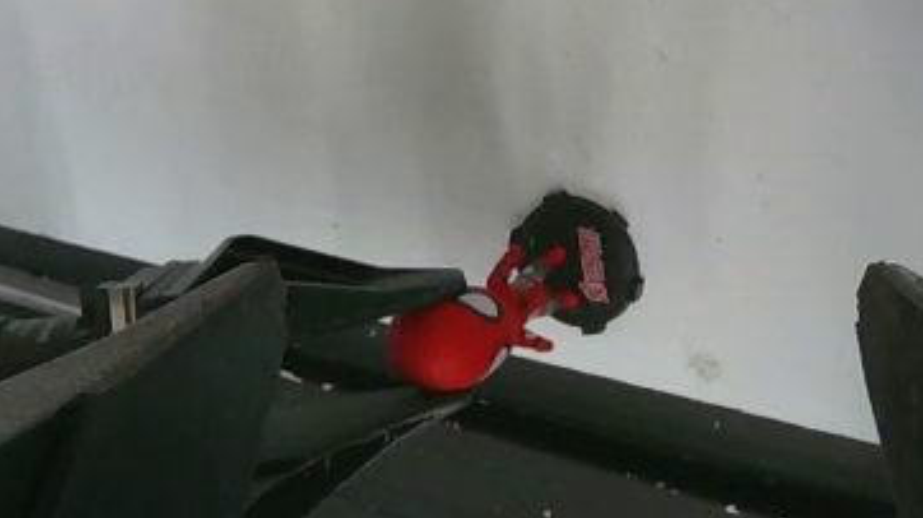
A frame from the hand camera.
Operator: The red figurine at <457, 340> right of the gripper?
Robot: nope
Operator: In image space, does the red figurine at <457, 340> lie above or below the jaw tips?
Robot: below
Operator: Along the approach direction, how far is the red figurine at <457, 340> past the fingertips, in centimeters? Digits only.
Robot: 8.1
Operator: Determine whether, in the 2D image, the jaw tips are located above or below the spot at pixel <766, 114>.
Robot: below
